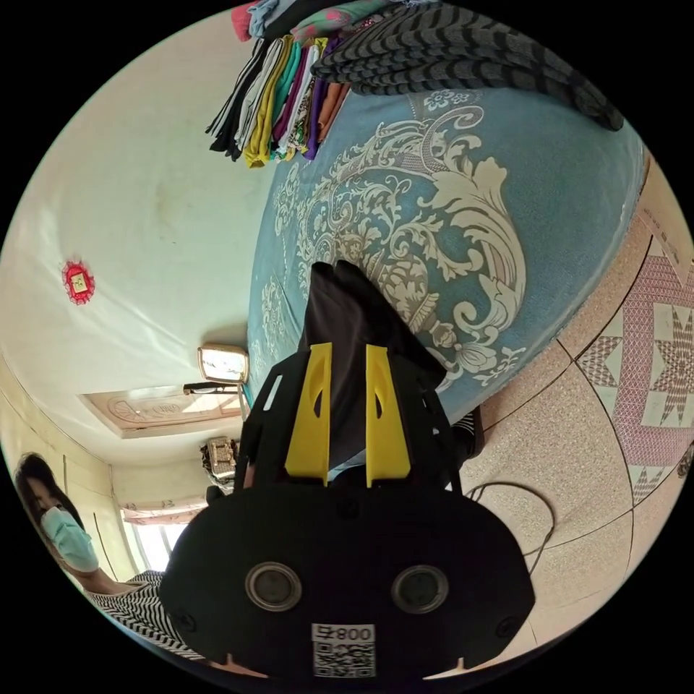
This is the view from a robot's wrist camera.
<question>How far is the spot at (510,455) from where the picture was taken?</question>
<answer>59.6 centimetres, roughly.</answer>
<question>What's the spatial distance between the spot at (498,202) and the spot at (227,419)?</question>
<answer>It's about 333.5 centimetres.</answer>
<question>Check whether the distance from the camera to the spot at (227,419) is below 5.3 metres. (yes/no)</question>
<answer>yes</answer>
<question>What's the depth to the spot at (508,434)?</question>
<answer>60.9 centimetres or so.</answer>
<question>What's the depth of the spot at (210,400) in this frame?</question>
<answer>I'd say 207.4 centimetres.</answer>
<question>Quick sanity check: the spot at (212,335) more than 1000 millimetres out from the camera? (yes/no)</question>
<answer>yes</answer>
